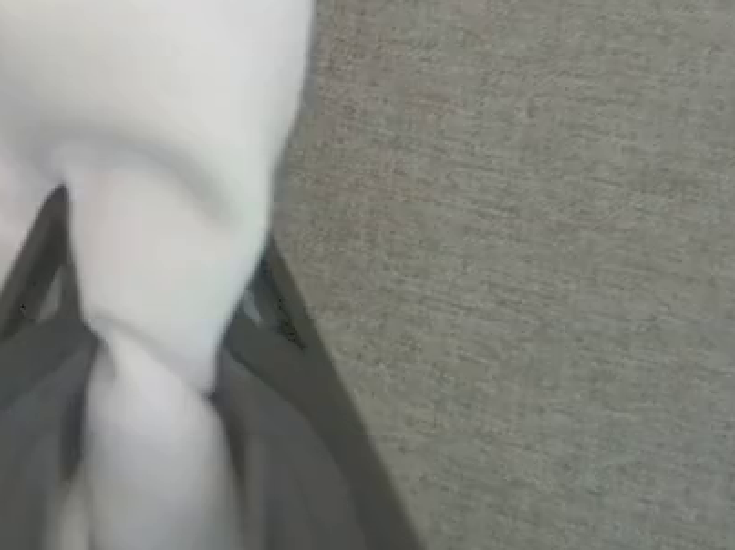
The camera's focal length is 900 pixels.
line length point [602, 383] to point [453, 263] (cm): 2.8
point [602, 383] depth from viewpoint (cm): 15.9
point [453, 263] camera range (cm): 15.9
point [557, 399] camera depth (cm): 15.9
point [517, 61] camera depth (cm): 16.2
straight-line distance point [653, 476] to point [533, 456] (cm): 1.7
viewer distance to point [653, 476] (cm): 15.9
